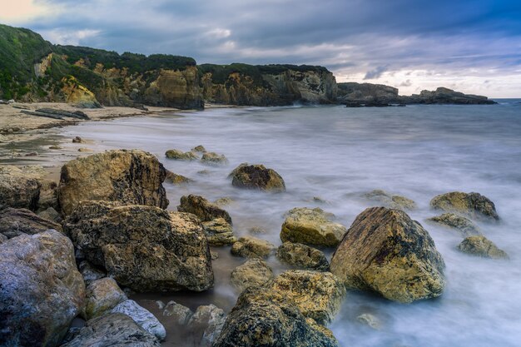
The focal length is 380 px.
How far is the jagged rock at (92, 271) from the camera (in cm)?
402.3
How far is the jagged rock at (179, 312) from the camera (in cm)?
360.5
